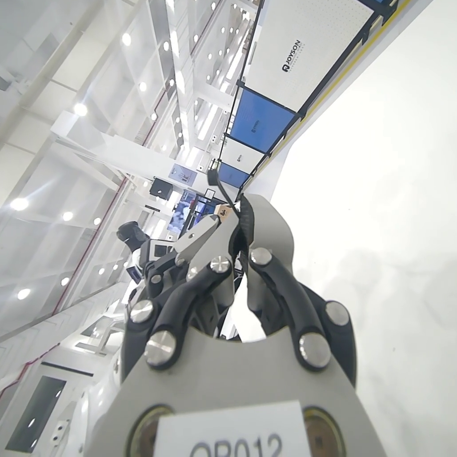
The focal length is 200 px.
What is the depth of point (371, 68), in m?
0.372
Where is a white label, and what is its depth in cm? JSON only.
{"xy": [271, 430], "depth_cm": 4.7}
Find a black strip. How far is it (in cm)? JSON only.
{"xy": [90, 374], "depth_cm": 453.5}
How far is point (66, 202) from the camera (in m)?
4.153
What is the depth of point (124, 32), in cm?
354.4
